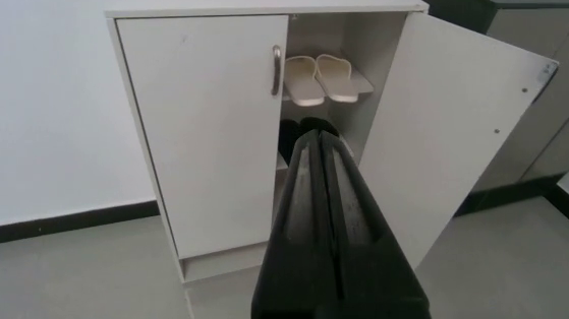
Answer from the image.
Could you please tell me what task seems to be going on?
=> Reaching into an open cabinet
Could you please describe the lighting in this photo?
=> The lighting is soft and somewhat dim, with the inside of the cabinet in shadow.
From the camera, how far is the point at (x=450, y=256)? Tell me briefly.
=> I'd say 779 mm.
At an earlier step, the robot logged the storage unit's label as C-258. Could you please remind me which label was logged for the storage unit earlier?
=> The label logged earlier was C-258.
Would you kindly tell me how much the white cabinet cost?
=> I'm sorry, but the cabinet's price can't be determined from this photo.
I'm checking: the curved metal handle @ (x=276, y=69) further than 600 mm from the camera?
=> nope
